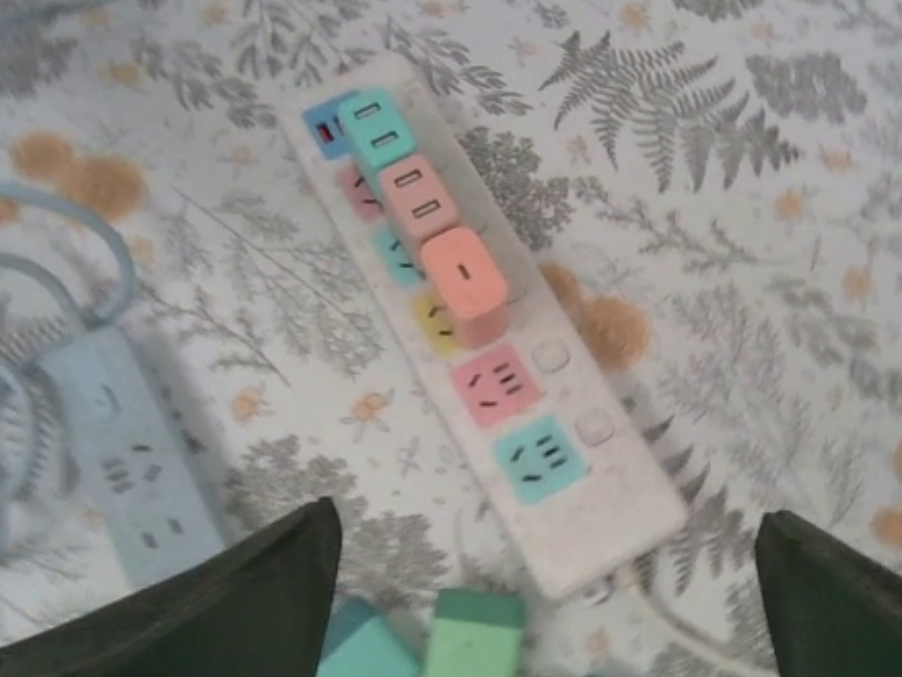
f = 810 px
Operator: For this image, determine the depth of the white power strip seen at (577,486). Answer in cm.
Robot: Roughly 37.8cm
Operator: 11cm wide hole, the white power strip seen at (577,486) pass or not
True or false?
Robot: True
